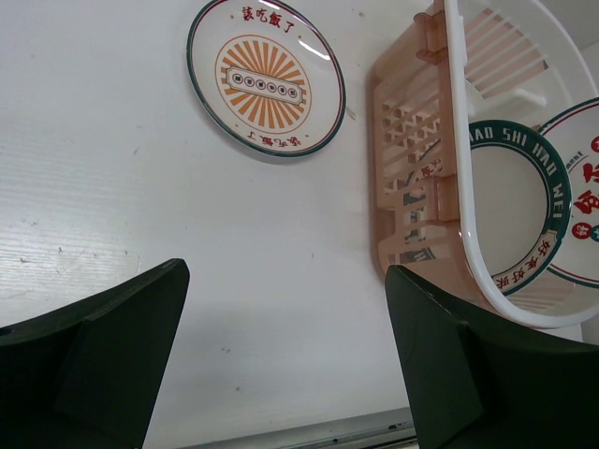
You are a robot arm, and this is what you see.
Input: Robot, is the rack at <458, 140> under 17 centimeters from your finger tips?
A: No
B: Yes
Output: A
Input: In this picture, the green-lettered plate at <518, 201> is left of the gripper or right?
A: right
B: left
Output: A
Input: What forward distance along the approach axis separates the fingertips from the red-character plate at <586, 178>?
A: 18.0 centimeters
B: 33.7 centimeters
C: 63.3 centimeters
D: 9.6 centimeters
Output: A
Input: Compute the lateral displacement of the red-character plate at <586, 178> from the center of the fingertips.
A: left by 28.1 centimeters
B: right by 28.1 centimeters
Output: B
Input: From where this photo was taken, how far away is the green-lettered plate at <518, 201>?
A: 22.4 centimeters
B: 37.1 centimeters
C: 61.3 centimeters
D: 101.4 centimeters
Output: B
